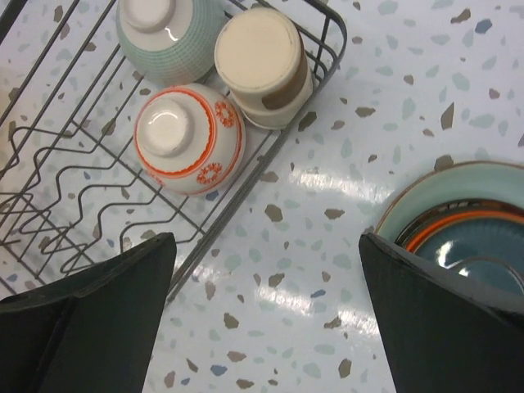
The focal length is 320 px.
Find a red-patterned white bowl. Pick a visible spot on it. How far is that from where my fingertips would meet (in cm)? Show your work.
Where the fingertips would meet: pixel (265, 240), depth: about 14.9 cm
Red-patterned white bowl: pixel (190, 128), depth: about 27.1 cm
Forward = object depth - fingertip depth = 27.1 - 14.9 = 12.2 cm
Right of the fingertips: about -6.4 cm
Down from the fingertips: about -7.9 cm
Total distance = sqrt(forward^2 + right^2 + down^2) = sqrt(12.2^2 + (-6.4)^2 + (-7.9)^2) = 15.9 cm
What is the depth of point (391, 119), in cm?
31.9
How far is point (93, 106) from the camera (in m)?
0.376
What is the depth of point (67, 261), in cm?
38.2
